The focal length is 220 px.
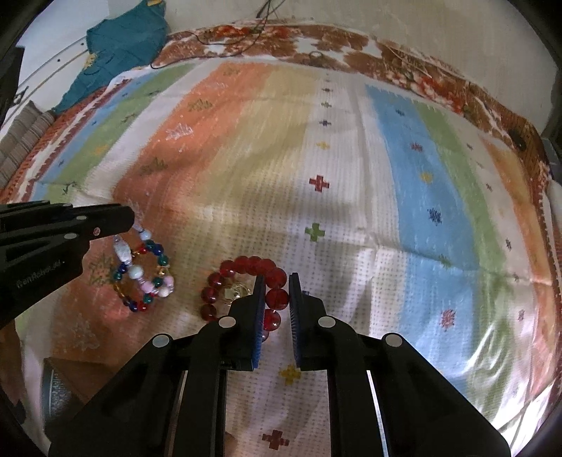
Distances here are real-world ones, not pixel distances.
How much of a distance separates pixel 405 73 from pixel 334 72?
24.0cm

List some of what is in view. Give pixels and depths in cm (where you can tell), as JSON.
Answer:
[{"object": "multicolour bead bracelet", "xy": [143, 274]}, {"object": "striped mat", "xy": [351, 210], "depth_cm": 18.8}, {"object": "red bead bracelet", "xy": [246, 288]}]

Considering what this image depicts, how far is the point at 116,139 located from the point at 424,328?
44.6cm

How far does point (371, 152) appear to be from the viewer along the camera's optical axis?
0.233 m

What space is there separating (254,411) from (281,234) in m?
0.141

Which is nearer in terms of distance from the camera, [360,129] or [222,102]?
[360,129]

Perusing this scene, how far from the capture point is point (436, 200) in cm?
20.8

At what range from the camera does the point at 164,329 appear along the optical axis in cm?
13.8

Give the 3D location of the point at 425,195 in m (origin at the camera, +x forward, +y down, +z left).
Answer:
(0.209, -0.040, -0.169)

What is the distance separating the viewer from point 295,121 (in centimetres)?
25.6

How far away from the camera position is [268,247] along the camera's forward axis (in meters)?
0.172

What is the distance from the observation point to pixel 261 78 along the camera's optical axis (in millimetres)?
325

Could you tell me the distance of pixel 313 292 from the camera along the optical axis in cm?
15.4

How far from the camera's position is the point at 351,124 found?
261 mm

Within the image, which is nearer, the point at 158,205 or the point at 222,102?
the point at 158,205

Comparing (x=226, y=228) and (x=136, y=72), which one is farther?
(x=136, y=72)

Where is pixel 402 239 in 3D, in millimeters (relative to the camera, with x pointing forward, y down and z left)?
(178, 9, -113)

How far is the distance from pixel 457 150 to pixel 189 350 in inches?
18.01
